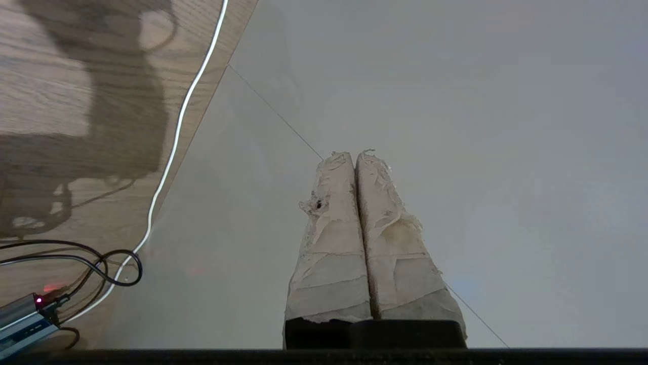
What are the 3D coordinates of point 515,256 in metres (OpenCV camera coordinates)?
(0.198, 0.075, 0.334)

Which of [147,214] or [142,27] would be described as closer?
[142,27]

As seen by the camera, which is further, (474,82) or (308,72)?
(308,72)

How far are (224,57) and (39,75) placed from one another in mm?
285

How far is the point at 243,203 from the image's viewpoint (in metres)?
0.588

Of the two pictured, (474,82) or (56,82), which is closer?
(474,82)

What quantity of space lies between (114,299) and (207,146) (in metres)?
0.529

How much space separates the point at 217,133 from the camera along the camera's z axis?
2.104 feet

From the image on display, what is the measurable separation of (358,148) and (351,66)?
0.392ft

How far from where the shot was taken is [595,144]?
300mm

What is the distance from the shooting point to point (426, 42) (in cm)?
40.0

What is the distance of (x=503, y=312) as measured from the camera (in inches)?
13.27

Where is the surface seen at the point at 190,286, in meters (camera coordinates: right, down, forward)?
(-0.278, 0.213, 0.672)

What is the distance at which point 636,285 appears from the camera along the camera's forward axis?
0.920ft

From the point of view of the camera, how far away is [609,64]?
0.971 feet

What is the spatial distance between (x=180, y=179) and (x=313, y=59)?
40.4cm

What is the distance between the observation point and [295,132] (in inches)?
20.52

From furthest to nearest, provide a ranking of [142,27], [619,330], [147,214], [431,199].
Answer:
[147,214], [142,27], [431,199], [619,330]

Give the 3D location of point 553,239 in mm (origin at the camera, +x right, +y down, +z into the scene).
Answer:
(226, 55, 315)

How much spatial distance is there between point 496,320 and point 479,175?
15.5 cm

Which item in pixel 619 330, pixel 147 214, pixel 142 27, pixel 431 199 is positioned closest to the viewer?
pixel 619 330

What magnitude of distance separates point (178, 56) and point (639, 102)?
0.630m

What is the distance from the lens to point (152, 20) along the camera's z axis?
0.511m
